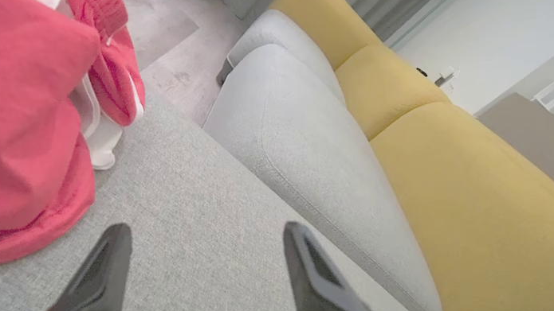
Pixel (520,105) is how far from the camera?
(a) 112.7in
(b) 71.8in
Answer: b
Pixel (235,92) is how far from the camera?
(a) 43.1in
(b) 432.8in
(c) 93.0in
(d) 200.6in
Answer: a
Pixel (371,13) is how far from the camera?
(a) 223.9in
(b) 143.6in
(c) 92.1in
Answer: b
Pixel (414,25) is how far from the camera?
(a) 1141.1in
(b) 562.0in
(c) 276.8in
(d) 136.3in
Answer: d
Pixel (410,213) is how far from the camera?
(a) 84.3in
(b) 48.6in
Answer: b
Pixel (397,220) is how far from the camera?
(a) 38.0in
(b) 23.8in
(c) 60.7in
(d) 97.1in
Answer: a
